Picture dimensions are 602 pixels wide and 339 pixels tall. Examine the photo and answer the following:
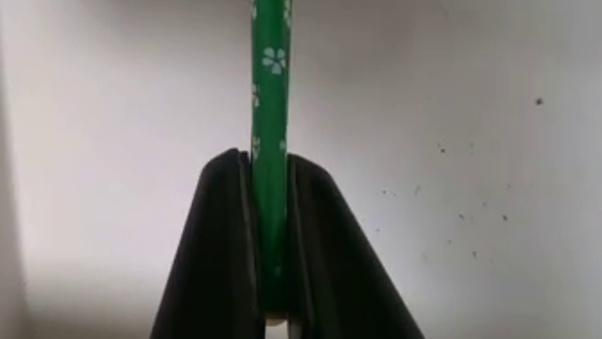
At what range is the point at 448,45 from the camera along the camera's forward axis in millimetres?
171

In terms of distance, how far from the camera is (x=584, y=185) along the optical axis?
185 millimetres

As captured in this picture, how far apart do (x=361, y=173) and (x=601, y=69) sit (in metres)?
0.070

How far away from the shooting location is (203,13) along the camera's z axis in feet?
0.558

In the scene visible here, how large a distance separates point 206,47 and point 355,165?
0.059 meters

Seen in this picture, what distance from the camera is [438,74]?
0.174 meters

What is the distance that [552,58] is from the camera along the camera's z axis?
17.1cm

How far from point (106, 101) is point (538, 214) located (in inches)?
5.47

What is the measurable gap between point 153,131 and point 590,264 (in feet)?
0.472

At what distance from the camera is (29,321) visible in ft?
0.713

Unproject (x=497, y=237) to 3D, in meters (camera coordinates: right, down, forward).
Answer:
(0.060, 0.022, 0.193)

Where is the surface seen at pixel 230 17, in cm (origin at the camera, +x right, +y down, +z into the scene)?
(-2.1, -4.4, 17.1)

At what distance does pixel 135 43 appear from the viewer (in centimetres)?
17.4

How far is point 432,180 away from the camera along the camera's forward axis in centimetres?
18.7

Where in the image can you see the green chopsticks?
(269, 47)
